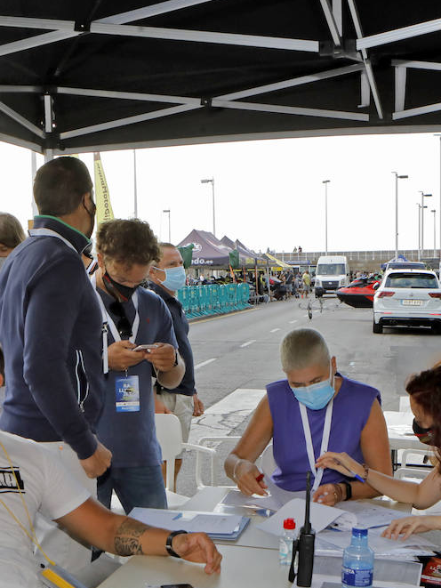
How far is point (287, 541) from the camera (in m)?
2.867
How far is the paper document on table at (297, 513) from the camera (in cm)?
330.5
